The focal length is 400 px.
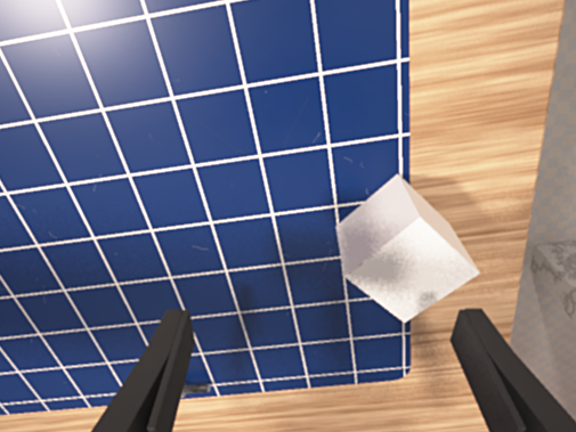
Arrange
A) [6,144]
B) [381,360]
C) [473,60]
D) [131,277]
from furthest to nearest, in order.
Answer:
[381,360] > [131,277] > [6,144] > [473,60]

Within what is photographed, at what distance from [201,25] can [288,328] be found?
0.171 m

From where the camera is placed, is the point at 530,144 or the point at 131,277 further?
the point at 131,277

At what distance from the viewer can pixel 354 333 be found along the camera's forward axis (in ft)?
0.798

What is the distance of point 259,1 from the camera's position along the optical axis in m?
0.151

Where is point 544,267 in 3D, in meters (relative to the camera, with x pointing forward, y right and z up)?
(1.294, 0.838, -0.168)

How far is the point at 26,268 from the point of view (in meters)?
0.220

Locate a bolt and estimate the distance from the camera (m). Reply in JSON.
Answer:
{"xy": [195, 389], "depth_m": 0.264}

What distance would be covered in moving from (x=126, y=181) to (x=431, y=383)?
0.231 metres

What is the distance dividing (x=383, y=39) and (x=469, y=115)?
0.168ft

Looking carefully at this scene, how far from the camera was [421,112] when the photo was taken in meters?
0.172

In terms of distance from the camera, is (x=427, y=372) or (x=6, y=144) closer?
(x=6, y=144)

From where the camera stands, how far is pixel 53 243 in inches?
8.31

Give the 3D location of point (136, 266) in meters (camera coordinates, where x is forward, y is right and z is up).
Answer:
(0.218, -0.084, -0.028)

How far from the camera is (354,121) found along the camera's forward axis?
174 millimetres

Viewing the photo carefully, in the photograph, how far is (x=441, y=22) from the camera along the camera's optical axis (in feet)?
0.504

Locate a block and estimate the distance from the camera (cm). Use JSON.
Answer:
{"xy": [402, 251], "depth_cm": 16.1}

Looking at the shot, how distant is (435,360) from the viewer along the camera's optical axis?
0.255 metres

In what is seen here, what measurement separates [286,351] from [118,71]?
185mm
